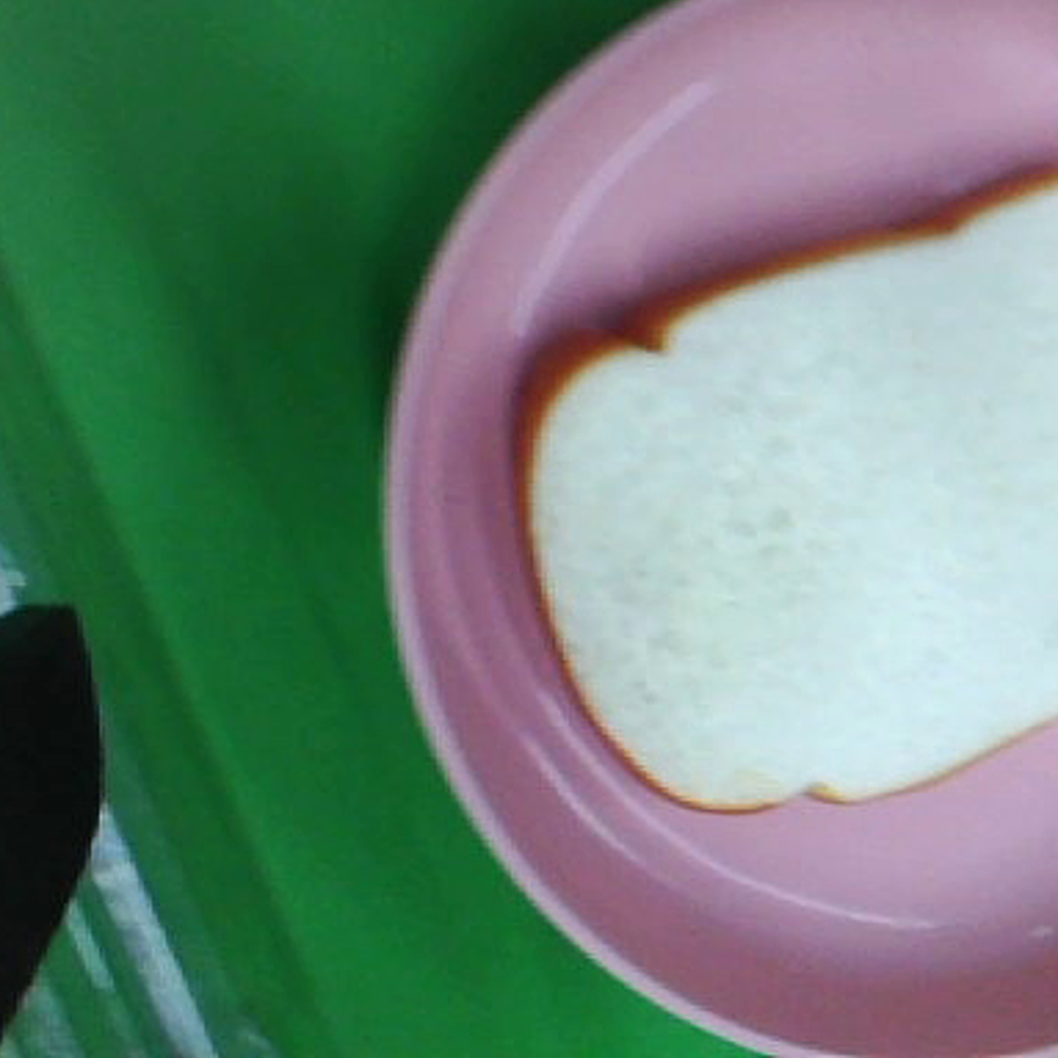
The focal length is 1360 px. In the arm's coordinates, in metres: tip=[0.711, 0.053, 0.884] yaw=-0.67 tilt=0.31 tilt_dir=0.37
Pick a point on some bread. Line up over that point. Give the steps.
Bread: pixel (860, 504)
Spot straight below the gripper: (486, 429)
Offset right in the picture: about 0.068 m
Offset up in the picture: about -0.012 m
Picture right, in the arm's axes = (cos(yaw), sin(yaw)) = (cos(-0.67), sin(-0.67)) = (0.784, -0.621)
Picture up, in the arm's axes = (-sin(yaw), cos(yaw)) = (0.621, 0.784)
Move = offset right * picture right + offset up * picture up = 0.068 * (0.784, -0.621) + (-0.012) * (0.621, 0.784) = (0.046, -0.052) m
New position = tip + move = (0.711, 0.053) + (0.046, -0.052) = (0.757, 0.001) m
Length of the move = sqrt(0.046^2 + (-0.052)^2) = 0.069 m
Lined up before moving (within 0.02 m)? 0.069 >= 0.02, so no
